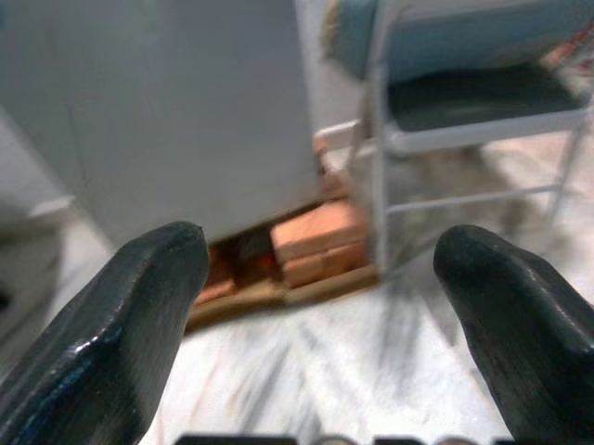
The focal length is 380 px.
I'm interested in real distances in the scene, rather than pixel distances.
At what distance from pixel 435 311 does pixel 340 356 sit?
0.25m

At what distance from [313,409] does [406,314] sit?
11.79 inches

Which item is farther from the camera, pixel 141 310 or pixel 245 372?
pixel 245 372

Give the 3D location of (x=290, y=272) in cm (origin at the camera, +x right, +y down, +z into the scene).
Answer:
(-1.7, 11.3, 86.2)

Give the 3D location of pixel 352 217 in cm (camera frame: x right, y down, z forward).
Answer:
(12.2, -1.1, 84.3)

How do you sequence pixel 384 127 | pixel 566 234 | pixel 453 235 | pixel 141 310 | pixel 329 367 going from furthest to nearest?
pixel 566 234, pixel 329 367, pixel 384 127, pixel 453 235, pixel 141 310

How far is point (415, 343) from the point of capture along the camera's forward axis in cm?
83.5

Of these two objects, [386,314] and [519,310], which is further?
[386,314]

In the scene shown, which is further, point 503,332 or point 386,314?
point 386,314

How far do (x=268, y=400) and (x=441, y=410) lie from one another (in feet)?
1.16

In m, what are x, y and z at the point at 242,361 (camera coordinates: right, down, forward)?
(-0.124, 0.316, 0.858)

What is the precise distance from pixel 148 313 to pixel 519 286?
0.227 feet

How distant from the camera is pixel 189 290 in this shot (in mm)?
92

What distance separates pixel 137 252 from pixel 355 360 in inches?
32.65

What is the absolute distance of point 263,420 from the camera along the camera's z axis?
2.542 ft

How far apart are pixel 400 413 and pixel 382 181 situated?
0.47 meters

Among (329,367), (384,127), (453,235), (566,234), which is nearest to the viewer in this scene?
(453,235)

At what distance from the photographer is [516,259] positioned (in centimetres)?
7.6

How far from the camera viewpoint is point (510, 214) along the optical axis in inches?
39.78

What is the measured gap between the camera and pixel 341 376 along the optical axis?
0.81 m

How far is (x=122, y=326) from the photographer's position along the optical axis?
2.36 inches

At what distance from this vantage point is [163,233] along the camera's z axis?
0.08 metres

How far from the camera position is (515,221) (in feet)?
3.26
